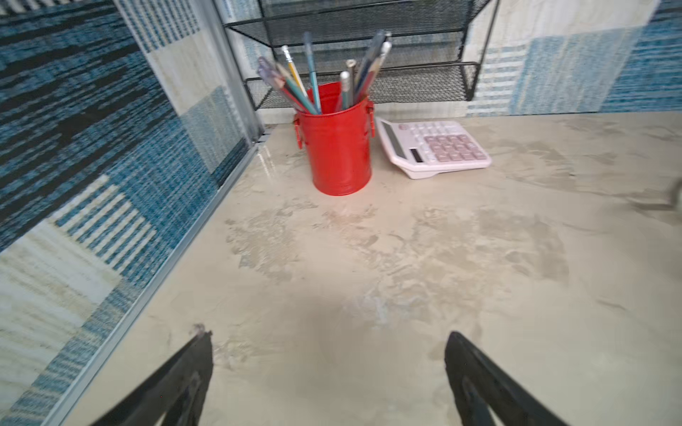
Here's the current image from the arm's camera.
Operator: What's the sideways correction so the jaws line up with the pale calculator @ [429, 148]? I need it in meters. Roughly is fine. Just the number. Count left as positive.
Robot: -0.15
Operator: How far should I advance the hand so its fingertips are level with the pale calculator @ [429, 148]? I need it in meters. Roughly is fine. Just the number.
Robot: 0.28
